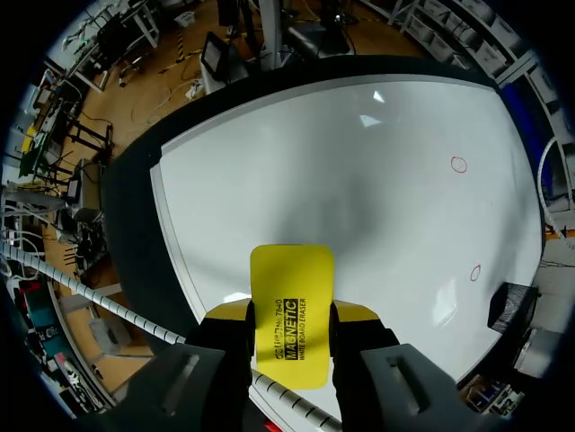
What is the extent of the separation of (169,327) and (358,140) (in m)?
0.314

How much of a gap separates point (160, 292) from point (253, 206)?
15.8 centimetres

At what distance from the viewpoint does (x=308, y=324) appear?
0.092m

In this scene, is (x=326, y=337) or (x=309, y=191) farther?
(x=309, y=191)

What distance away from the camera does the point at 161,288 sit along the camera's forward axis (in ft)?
0.578

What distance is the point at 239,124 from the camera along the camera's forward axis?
0.185 meters

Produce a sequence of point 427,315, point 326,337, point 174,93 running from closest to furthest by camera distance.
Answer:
point 326,337 → point 427,315 → point 174,93

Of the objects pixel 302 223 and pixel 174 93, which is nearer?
pixel 302 223

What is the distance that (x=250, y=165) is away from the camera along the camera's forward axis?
18.1 centimetres

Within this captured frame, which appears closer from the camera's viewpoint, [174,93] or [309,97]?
[309,97]

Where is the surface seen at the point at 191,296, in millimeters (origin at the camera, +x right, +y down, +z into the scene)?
(-109, 83, 173)

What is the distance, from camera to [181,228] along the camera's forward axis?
0.178 metres

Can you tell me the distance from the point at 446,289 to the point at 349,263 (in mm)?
148

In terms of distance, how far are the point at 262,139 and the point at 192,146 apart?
83 mm

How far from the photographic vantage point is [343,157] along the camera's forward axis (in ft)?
0.595

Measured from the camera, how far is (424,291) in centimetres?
17.1

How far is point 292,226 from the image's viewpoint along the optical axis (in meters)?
0.177

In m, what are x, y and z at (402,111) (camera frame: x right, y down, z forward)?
(0.142, -0.141, 0.185)

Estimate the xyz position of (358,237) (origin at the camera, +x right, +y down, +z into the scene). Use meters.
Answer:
(0.064, 0.017, 0.176)

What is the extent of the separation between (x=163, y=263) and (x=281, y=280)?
16.7 cm

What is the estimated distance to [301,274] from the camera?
96mm

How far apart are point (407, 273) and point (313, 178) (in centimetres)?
14.4

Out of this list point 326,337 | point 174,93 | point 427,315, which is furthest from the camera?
point 174,93
